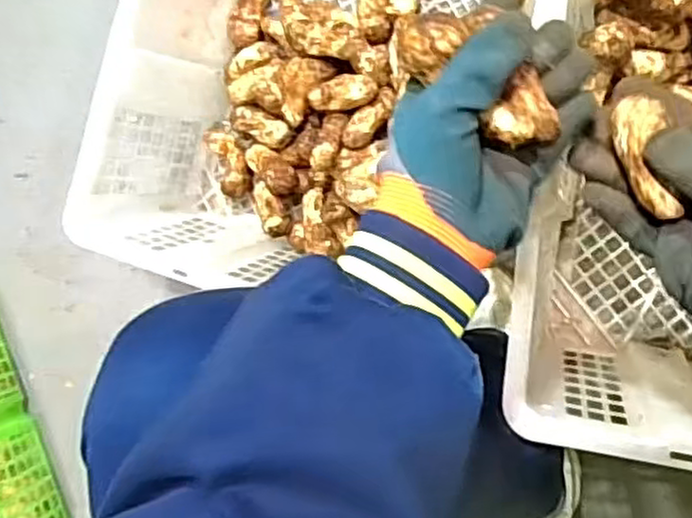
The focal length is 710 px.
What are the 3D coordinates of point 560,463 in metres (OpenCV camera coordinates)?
(0.192, 0.177, 0.634)

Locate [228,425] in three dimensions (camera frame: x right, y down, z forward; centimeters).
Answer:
(-3.9, 5.8, 27.3)

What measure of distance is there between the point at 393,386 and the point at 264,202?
46.0 cm

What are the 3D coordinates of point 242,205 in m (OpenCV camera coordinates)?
(-0.106, -0.061, 0.785)

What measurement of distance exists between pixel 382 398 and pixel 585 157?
0.188m

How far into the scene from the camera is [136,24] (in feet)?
1.998

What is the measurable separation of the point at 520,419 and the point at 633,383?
0.380 feet

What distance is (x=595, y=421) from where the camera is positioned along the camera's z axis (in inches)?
17.58

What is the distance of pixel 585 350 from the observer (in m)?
0.575

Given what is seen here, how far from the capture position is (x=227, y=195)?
0.770 m

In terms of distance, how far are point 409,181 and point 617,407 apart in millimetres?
264

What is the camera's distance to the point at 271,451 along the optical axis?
0.264 metres

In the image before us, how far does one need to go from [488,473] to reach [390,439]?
1.160 ft

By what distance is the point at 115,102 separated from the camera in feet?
2.042

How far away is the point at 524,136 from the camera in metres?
0.332

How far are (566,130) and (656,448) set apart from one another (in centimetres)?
20.6

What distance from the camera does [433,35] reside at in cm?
32.9

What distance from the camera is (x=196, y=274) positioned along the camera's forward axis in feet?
2.091
